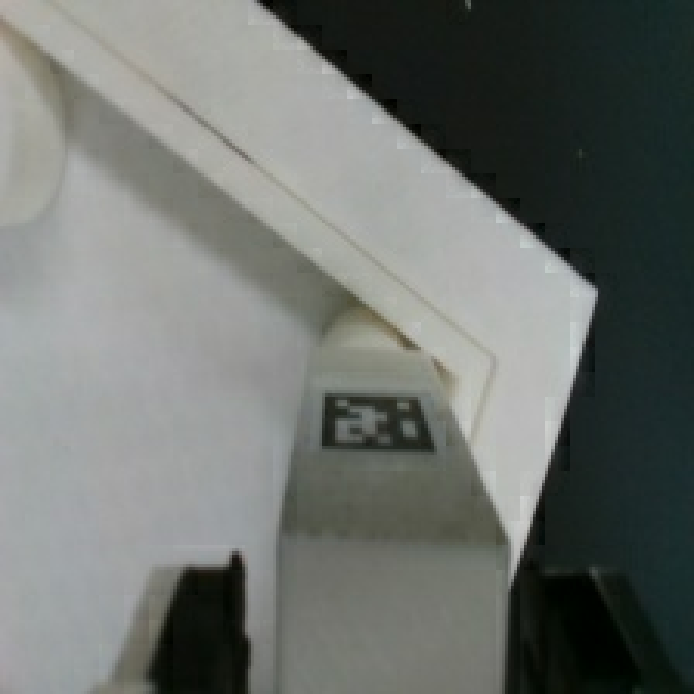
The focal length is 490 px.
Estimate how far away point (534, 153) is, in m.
0.157
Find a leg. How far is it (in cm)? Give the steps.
Position in the image: (385, 512)
Opposite edges: (286, 500), (487, 500)
Span in pixels = 487 − 286 = 201 px
Actual span ≈ 2.8 cm
Depth = focal length × actual span / span in pixels = 490 × 2.8 / 201 = 6.8 cm
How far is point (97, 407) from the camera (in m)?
0.160
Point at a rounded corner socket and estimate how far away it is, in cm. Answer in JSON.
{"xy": [373, 326], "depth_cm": 14.2}
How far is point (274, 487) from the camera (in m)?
0.165
